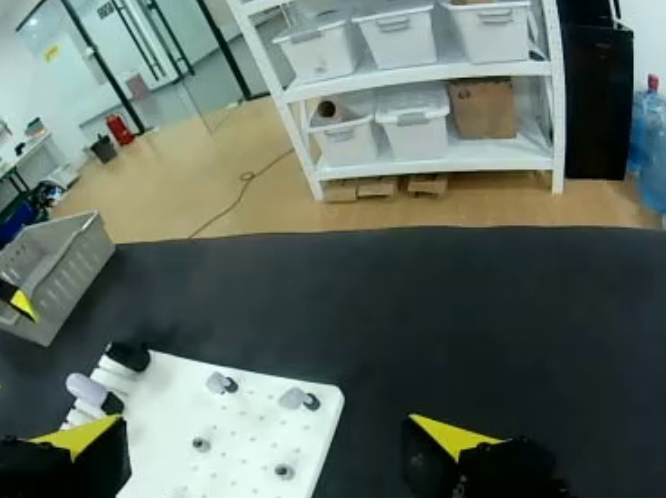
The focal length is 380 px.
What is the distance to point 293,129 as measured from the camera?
162.8cm

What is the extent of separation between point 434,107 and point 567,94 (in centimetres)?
57.7

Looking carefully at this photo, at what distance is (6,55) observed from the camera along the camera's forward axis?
292.8 centimetres

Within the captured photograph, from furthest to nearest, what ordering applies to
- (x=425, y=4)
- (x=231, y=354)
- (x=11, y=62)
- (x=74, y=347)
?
(x=11, y=62)
(x=425, y=4)
(x=74, y=347)
(x=231, y=354)

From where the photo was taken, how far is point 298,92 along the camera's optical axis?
148.1cm

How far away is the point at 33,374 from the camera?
1.329ft

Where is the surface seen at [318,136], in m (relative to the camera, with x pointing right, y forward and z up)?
(-0.054, 1.639, 0.499)

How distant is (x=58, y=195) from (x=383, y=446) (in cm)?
448.3

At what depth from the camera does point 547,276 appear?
313 mm

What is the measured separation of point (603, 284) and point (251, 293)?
0.36 m

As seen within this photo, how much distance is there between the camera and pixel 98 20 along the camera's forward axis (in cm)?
307.7

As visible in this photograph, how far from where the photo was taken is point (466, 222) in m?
1.49

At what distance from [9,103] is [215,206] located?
11.626ft

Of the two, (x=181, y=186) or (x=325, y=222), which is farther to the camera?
(x=181, y=186)

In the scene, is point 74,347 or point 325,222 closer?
point 74,347

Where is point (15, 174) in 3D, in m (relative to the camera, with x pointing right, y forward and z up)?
(-3.334, 2.998, 0.931)

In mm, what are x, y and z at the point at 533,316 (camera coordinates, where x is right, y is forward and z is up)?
(172, 289, -52)

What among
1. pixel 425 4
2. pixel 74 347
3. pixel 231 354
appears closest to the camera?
pixel 231 354

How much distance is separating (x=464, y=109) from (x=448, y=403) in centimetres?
151.1

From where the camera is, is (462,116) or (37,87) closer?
(462,116)

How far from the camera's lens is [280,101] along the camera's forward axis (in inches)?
60.51

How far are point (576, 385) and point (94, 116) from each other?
5.19 meters

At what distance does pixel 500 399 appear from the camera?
0.25 metres
